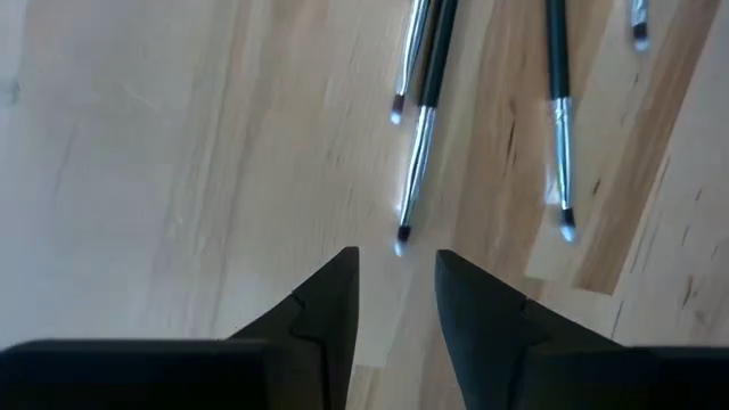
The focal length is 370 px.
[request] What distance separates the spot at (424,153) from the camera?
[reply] 12.5 centimeters
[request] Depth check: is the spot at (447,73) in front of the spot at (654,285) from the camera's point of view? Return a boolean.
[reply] true
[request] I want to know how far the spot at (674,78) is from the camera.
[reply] 14.0 centimeters
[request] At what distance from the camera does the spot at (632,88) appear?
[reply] 13.8 centimeters
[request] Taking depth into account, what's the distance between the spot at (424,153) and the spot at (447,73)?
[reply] 2.8 centimeters
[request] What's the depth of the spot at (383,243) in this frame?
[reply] 13.0 centimeters
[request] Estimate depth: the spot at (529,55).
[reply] 12.8 centimeters
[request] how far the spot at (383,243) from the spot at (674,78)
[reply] 12.9 centimeters
